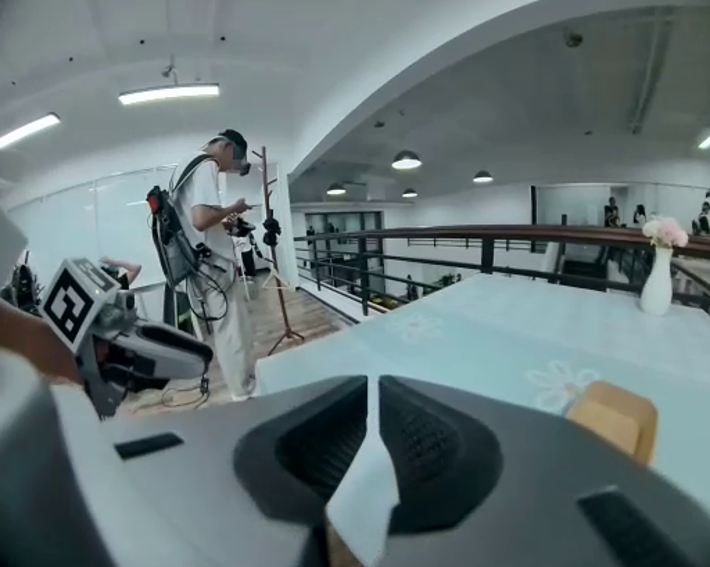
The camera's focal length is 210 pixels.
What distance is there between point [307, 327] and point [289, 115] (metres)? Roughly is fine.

3.5

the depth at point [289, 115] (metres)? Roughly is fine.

3.0

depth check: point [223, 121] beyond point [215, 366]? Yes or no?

Yes.

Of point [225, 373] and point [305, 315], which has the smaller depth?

point [225, 373]

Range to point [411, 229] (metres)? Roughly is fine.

1.4

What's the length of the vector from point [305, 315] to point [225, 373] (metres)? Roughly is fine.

1.5

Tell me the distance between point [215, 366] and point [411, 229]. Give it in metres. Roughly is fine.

2.0

